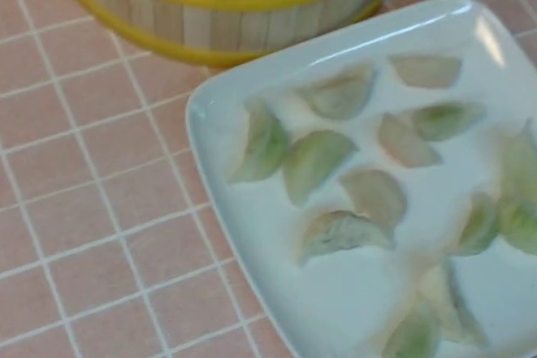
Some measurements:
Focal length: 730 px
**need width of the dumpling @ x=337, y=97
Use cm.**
2.9 cm.

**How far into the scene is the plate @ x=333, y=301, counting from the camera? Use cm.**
42.8 cm.

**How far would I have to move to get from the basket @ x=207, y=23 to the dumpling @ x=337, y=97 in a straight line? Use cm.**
9.2 cm.

